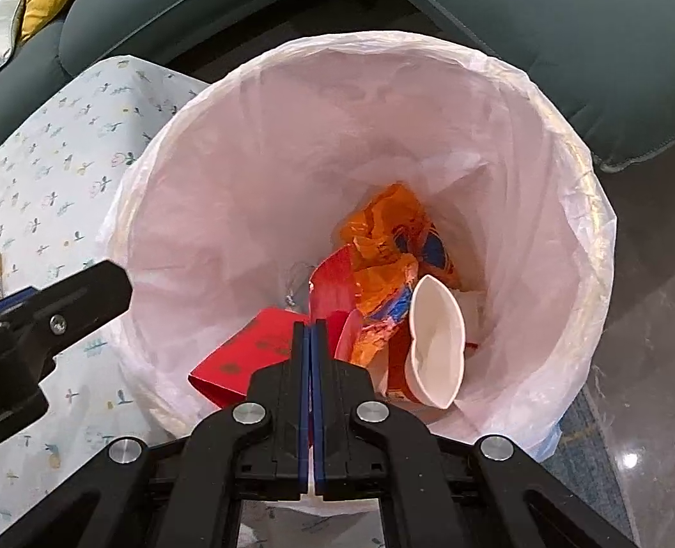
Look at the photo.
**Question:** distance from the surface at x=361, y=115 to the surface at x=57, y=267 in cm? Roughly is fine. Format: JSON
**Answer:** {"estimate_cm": 26}

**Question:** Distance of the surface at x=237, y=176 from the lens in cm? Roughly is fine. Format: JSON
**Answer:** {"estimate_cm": 27}

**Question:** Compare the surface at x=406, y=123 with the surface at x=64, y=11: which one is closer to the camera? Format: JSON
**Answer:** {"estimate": "surface at x=406, y=123"}

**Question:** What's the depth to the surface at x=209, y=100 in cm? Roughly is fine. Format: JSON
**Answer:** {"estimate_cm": 22}

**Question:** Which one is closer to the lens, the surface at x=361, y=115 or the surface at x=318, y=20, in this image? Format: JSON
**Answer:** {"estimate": "surface at x=361, y=115"}

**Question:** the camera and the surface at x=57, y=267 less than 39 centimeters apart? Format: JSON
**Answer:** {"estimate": true}

